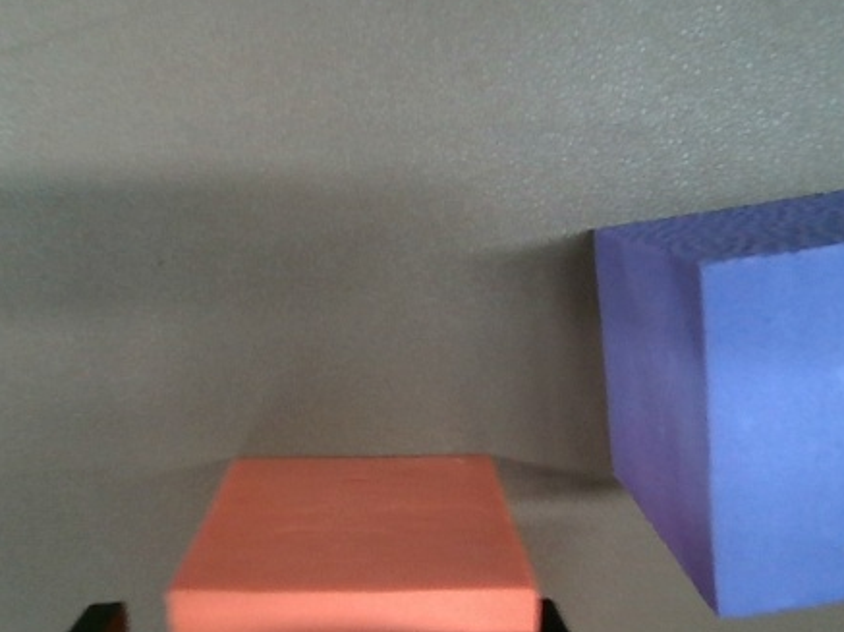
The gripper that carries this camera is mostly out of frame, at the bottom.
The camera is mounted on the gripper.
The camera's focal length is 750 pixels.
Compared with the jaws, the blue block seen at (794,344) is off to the right.
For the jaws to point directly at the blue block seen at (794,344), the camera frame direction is up.
